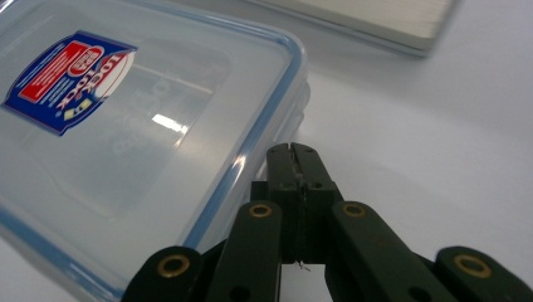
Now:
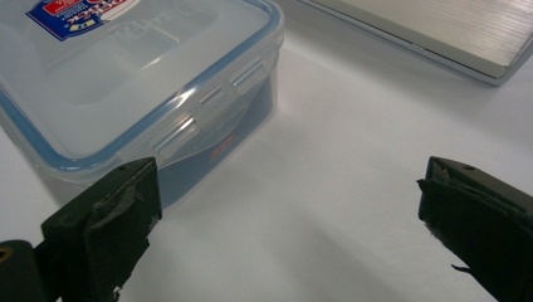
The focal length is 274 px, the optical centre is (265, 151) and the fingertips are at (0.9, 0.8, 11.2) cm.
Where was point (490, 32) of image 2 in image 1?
[412, 3]
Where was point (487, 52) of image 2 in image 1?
[411, 25]
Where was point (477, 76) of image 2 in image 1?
[405, 50]
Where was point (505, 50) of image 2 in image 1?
[428, 21]
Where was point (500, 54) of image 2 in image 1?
[423, 26]
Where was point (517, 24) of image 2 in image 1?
out of view
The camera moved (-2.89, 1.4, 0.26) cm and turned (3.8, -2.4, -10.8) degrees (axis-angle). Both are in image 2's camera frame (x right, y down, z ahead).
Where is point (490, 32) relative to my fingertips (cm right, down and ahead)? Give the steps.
Same point in image 1: (412, 3)
Lens distortion: small
With the camera's turn undone = (412, 3) rotated by (-3.8, 2.4, 10.8) degrees = (446, 53)
Disparity in x = 446 - 490 = -44 px
Pixels from centre = 446 - 265 = 181 px
Depth = (focal length * move right - pixels from centre * move ahead) / disparity = (274 * (-2.89) - 181 * 0.26) / (-44) = (-791.86 - 47.06) / (-44) = -838.92 / (-44) = 19.1 cm
Right of the camera: about 15.9 cm
Down from the camera: about -8.4 cm
From the fingertips = (right, down, depth) - fingertips = (15.9, -8.4, 19.1) - (0.9, 0.8, 11.2) = (15.0, -9.2, 7.9) cm
Between the fingers? no
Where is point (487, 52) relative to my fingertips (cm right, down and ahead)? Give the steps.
Same point in image 1: (411, 25)
Lens distortion: small
With the camera's turn undone = (411, 25) rotated by (-3.8, 2.4, 10.8) degrees = (442, 74)
Disparity in x = 442 - 487 = -45 px
Pixels from centre = 442 - 265 = 177 px
Depth = (focal length * move right - pixels from centre * move ahead) / disparity = (274 * (-2.89) - 177 * 0.26) / (-45) = (-791.86 - 46.02) / (-45) = -837.88 / (-45) = 18.6 cm
Right of the camera: about 15.2 cm
Down from the camera: about -6.8 cm
From the fingertips = (right, down, depth) - fingertips = (15.2, -6.8, 18.6) - (0.9, 0.8, 11.2) = (14.3, -7.6, 7.4) cm
Between the fingers? no
